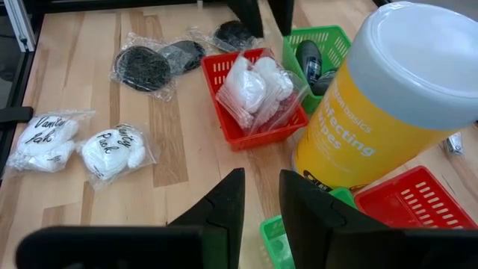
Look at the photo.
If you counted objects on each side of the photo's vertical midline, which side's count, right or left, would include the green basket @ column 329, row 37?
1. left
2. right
2
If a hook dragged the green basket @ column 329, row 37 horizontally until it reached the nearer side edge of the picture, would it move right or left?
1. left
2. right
2
